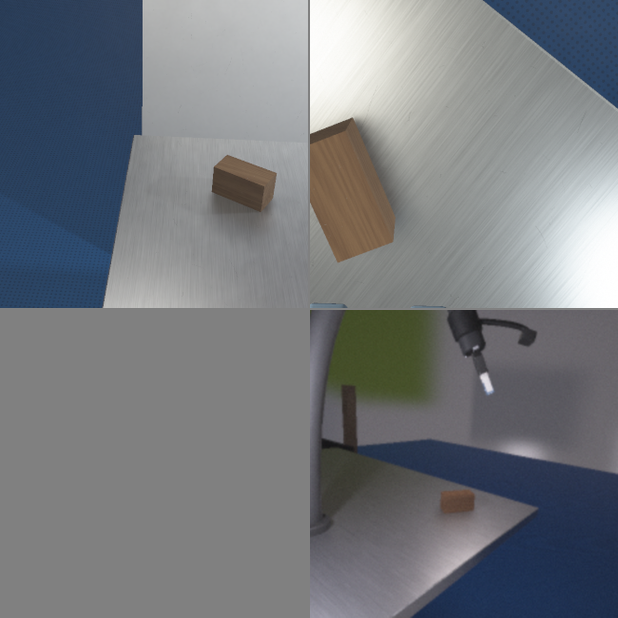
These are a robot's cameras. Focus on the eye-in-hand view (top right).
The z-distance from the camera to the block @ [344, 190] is 42.1cm.
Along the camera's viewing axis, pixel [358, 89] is 45.5cm out.
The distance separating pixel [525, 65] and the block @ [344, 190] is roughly 17.2cm.
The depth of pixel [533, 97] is 46.8cm.
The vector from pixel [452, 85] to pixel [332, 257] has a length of 17.7cm.
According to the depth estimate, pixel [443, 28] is 44.8cm from the camera.
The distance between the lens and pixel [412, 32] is 44.7cm.
